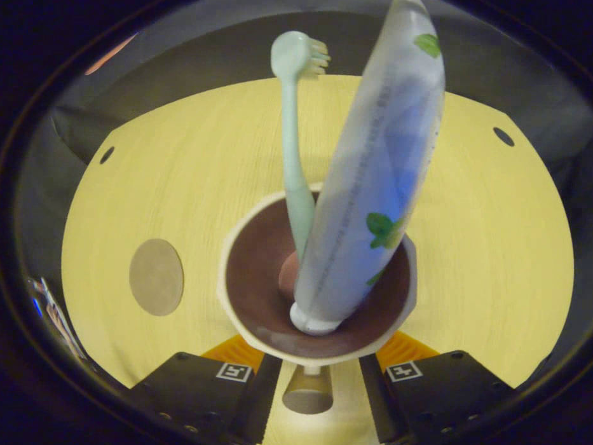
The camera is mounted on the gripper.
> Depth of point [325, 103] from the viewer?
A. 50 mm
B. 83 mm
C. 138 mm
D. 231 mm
D.
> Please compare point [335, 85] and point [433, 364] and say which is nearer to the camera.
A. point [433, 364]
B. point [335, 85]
A.
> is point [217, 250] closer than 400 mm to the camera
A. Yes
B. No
A.
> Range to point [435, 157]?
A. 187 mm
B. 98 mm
A.
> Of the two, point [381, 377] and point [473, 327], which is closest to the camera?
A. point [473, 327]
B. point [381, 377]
B.
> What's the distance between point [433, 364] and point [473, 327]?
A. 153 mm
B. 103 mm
A.
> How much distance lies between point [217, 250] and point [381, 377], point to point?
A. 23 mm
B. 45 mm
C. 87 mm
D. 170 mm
D.
